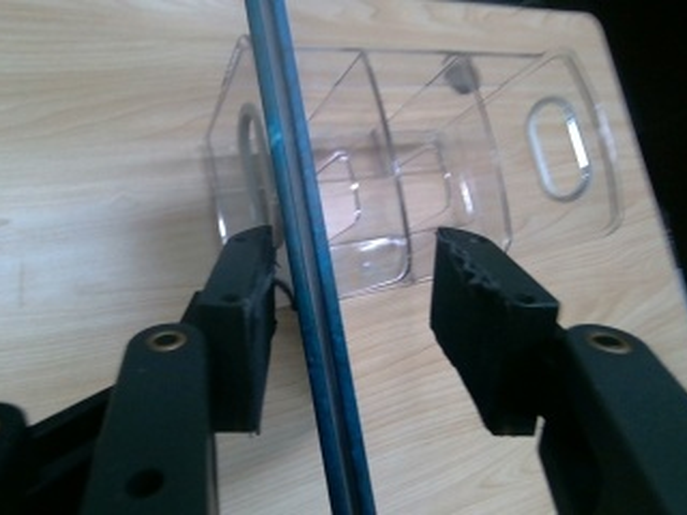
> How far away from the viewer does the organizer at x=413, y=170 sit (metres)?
0.443 m
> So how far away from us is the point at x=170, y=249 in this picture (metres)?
0.335 m
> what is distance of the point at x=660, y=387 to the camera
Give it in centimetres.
6.5 cm
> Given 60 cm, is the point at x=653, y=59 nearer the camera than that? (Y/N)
N
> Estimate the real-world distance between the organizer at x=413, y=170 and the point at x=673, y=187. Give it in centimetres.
110.6 cm
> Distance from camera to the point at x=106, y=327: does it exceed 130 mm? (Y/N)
Y
